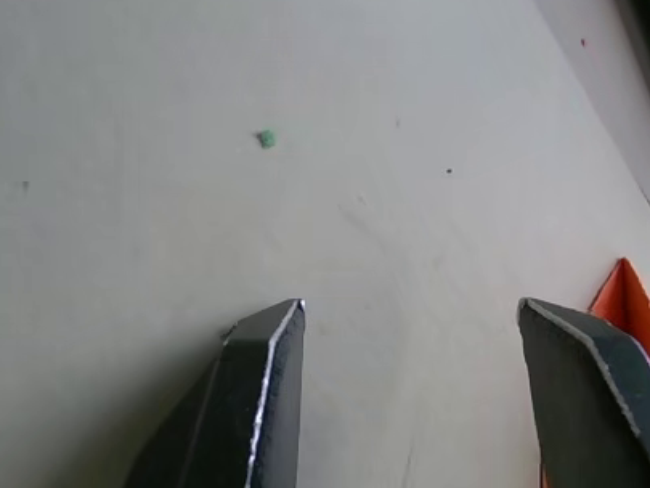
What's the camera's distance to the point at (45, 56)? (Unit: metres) around 0.082 metres
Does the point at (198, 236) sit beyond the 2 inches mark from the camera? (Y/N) Y
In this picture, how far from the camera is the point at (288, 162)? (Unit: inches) around 4.3 inches
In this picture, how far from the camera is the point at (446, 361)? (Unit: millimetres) around 130 millimetres
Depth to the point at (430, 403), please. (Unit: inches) around 4.9 inches
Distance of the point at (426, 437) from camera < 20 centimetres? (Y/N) Y
